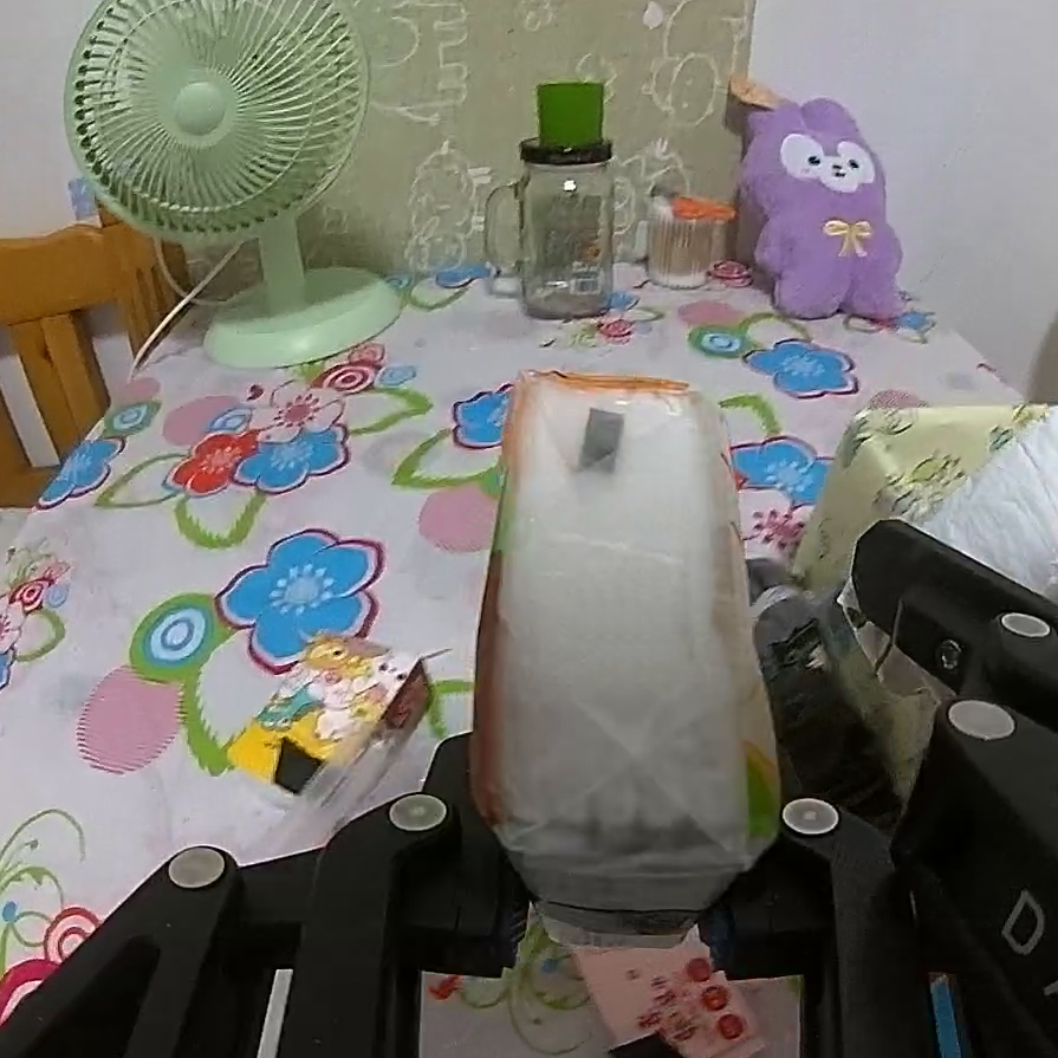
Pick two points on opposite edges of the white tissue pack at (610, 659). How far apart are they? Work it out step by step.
Actual size ~ 2.6 cm
Edge pixels: (478, 659), (755, 659)
Apparent size = 755 - 478 = 277 px
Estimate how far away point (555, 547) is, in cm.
6.8
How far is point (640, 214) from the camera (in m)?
0.674
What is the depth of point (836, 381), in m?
0.501
